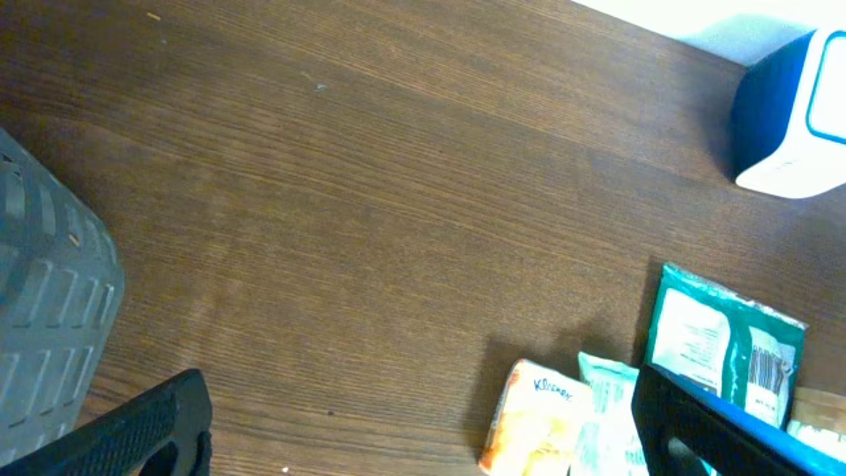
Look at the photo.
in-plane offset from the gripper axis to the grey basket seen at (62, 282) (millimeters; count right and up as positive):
-158, -27
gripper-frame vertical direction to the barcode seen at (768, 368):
down
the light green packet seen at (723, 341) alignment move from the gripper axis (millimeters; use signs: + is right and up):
241, -152
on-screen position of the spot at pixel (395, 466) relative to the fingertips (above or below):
below
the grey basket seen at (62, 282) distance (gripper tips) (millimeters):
182
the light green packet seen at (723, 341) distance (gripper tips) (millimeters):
348
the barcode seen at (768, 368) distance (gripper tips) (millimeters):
378
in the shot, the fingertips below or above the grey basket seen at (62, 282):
below
